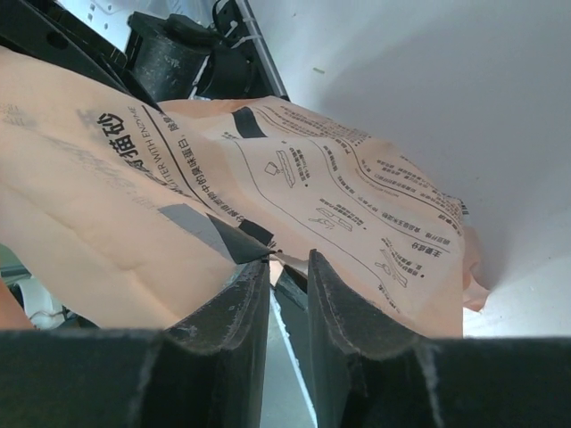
Do you think pixel (164, 149) or pixel (95, 37) is closer to the camera? Return JSON.
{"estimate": "pixel (164, 149)"}
Do you think pixel (77, 26) or pixel (567, 114) is closer to the camera? Return JSON.
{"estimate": "pixel (77, 26)"}
How far back from the lens is pixel (2, 18) (inches)? Roughly is fine. Return JSON.
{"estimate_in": 7}
Let me check the distance from pixel (164, 149) to pixel (95, 37). Answer in inches. Roughly is fine. Return JSON.
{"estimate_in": 4}
Give me the depth of pixel (42, 77). Answer in inches. Roughly is fine. Return JSON.
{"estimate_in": 7}
